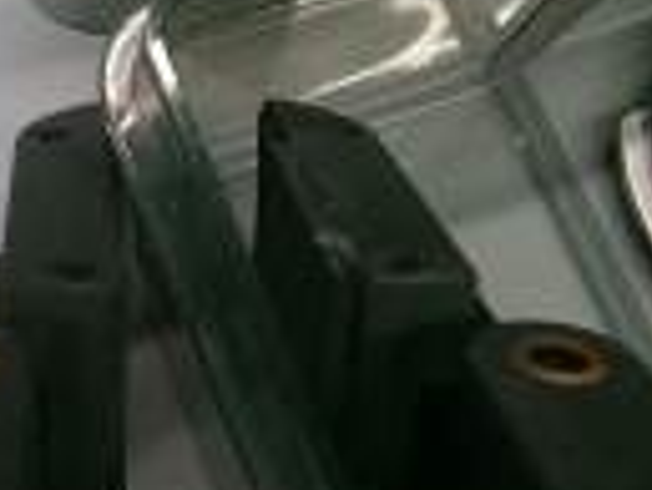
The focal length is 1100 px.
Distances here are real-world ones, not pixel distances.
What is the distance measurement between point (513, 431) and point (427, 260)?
15 mm

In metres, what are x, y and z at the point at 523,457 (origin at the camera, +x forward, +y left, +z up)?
(0.068, -0.011, -0.012)

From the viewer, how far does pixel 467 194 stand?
0.405 feet

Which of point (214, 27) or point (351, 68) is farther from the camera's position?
point (351, 68)

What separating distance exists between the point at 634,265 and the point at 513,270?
0.045 feet

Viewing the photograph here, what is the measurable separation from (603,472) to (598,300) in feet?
0.195

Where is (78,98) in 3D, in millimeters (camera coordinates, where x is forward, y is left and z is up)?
(115, 27, 16)

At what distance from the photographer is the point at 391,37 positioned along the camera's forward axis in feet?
0.393

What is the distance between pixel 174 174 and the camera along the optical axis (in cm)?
6.8

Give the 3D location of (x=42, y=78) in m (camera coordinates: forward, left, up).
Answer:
(0.115, 0.030, 0.018)

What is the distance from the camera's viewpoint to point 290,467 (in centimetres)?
6.7

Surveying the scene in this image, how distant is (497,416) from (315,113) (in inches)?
1.37

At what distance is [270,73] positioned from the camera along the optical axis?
11.5 centimetres

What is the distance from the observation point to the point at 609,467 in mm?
67

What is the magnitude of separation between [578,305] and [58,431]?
0.219ft

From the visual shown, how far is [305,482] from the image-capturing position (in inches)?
2.63

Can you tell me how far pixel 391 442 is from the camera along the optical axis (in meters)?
0.082

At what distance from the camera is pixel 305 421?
0.068 metres

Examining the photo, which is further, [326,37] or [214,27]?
[326,37]

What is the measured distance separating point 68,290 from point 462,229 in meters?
0.058

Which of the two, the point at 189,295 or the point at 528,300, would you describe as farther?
the point at 528,300
